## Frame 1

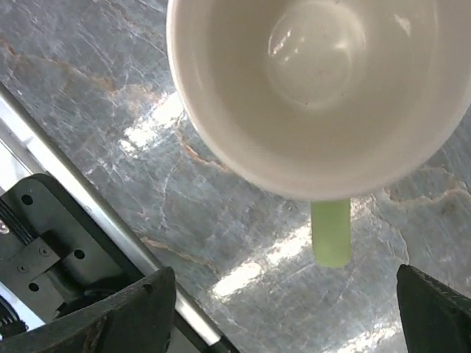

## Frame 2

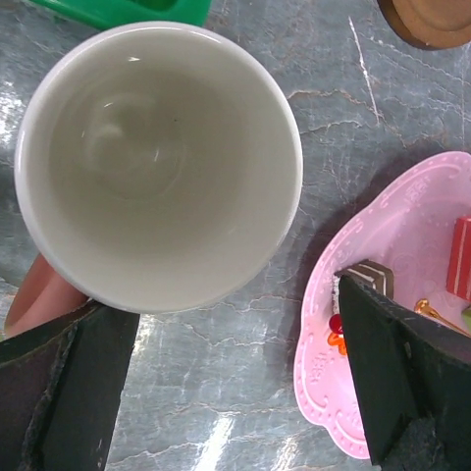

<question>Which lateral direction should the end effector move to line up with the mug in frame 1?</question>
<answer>Right.</answer>
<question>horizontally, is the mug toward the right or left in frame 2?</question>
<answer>Left.</answer>
